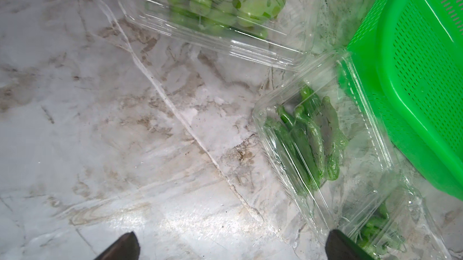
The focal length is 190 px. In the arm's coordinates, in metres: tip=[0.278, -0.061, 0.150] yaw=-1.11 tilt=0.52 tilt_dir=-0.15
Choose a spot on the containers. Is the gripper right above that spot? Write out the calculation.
Containers: pixel (222, 43)
Spot straight below the gripper: (196, 170)
Error right in the picture ≈ 0.032 m
Error up in the picture ≈ 0.141 m
Picture right, in the arm's axes = (cos(yaw), sin(yaw)) = (cos(-1.11), sin(-1.11)) = (0.445, -0.896)
Picture up, in the arm's axes = (-sin(yaw), cos(yaw)) = (0.896, 0.445)
Move = error right · picture right + error up · picture up = 0.032 · (0.445, -0.896) + 0.141 · (0.896, 0.445) = (0.141, 0.034) m
New position = tip + move = (0.278, -0.061) + (0.141, 0.034) = (0.419, -0.027) m
Length of the move = √(0.141² + 0.034²) = 0.145 m
Lined up (within 0.02 m)? 0.145 ≥ 0.02, so no
